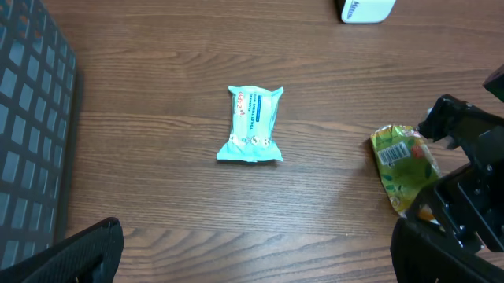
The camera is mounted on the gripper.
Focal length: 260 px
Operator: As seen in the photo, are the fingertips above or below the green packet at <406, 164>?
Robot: Below
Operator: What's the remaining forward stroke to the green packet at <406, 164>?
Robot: 0.206 meters
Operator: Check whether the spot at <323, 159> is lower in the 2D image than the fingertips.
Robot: No
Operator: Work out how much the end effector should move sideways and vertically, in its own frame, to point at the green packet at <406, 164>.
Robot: Right 0.195 meters and down 0.095 meters
